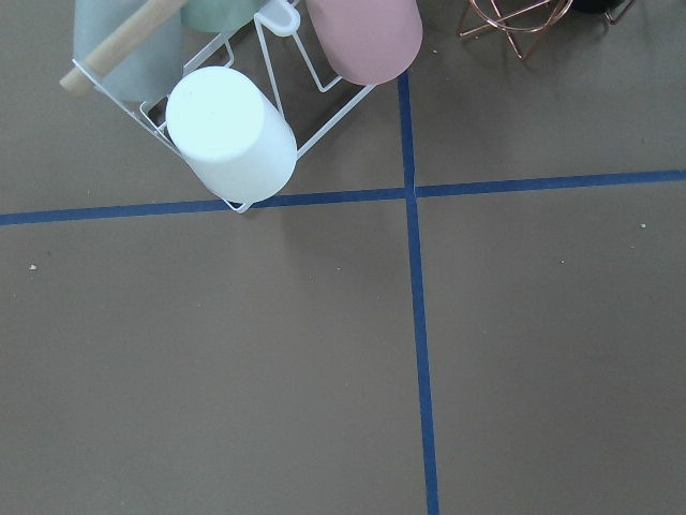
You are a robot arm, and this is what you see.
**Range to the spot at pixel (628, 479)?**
41 centimetres

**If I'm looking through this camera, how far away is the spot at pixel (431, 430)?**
42 centimetres

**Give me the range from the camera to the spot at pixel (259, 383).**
43 centimetres

